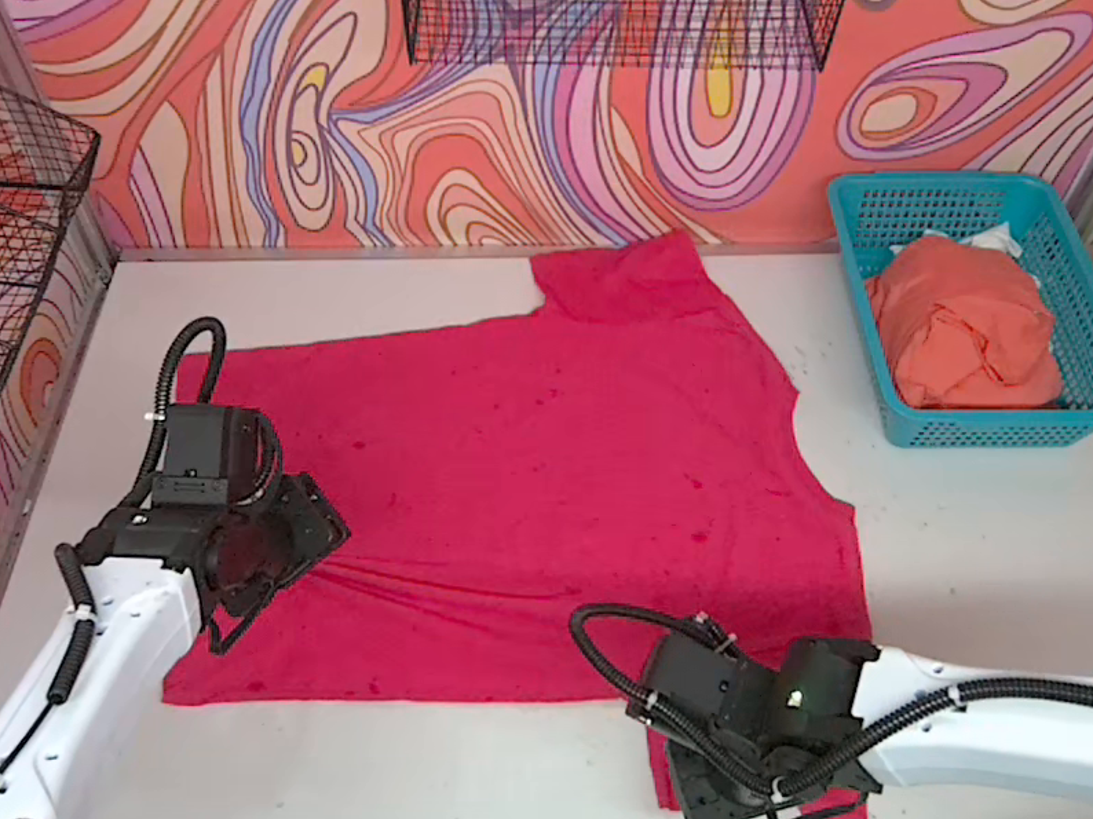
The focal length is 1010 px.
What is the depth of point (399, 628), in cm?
92.9
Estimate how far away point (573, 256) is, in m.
1.268
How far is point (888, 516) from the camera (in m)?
1.014
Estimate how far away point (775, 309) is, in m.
1.189
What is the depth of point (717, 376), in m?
1.111
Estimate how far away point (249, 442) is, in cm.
69.9
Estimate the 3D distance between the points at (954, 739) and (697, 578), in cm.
43.9
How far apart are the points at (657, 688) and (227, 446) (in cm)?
32.5
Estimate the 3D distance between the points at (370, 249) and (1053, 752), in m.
0.979
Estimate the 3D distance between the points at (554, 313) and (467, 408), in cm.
16.1
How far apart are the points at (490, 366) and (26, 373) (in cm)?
50.9
